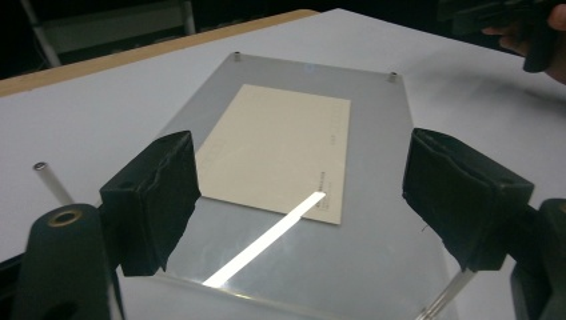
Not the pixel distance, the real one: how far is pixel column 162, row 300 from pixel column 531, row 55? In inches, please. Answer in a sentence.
As the crow flies, pixel column 162, row 300 to pixel column 531, row 55 is 17.2 inches.

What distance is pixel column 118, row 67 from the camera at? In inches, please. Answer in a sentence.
The depth of pixel column 118, row 67 is 15.4 inches.

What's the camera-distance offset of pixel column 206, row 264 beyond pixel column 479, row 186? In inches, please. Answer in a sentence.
From the viewpoint, pixel column 206, row 264 is farther than pixel column 479, row 186 by approximately 4.4 inches.

